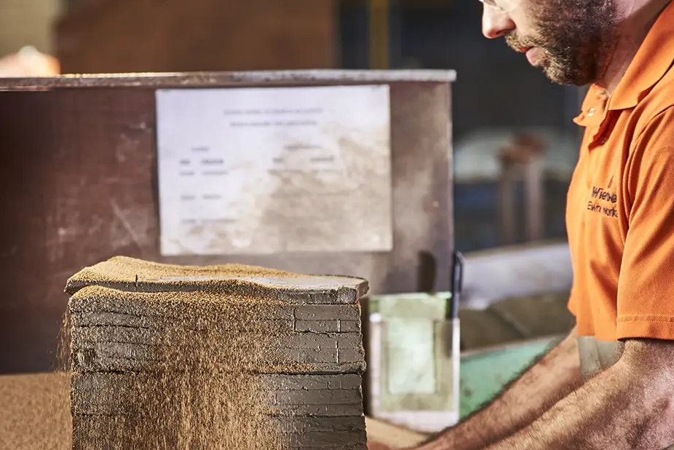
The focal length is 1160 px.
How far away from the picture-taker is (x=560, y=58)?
201 centimetres

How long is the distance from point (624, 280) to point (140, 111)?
3.69 ft

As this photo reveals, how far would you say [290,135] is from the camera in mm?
2413

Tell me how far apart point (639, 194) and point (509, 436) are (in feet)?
1.40

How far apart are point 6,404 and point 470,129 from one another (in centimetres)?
1197

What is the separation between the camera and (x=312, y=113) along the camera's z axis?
242 cm

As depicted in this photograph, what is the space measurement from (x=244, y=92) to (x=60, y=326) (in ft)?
2.06

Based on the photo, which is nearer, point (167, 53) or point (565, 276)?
point (565, 276)

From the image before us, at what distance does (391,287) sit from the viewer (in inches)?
97.7

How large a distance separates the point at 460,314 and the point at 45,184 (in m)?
1.83

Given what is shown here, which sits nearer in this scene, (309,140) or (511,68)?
(309,140)

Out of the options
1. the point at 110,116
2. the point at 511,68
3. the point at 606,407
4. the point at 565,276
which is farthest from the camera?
the point at 511,68

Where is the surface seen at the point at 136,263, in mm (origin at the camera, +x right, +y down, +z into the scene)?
(-368, 70, 2129)

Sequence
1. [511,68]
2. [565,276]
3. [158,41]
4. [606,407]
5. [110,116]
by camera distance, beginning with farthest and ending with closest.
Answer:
[511,68] > [158,41] > [565,276] > [110,116] > [606,407]

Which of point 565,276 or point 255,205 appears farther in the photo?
point 565,276

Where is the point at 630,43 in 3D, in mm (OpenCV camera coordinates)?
(487, -300, 1957)

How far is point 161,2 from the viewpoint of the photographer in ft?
21.3

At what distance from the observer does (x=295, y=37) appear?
6394 millimetres

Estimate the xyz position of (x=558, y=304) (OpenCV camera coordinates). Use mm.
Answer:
(759, 272, 3995)

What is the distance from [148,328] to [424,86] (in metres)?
0.93

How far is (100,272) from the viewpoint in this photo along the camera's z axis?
1.91 m

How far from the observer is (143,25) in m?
6.52

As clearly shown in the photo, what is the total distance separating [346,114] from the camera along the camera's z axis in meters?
2.42
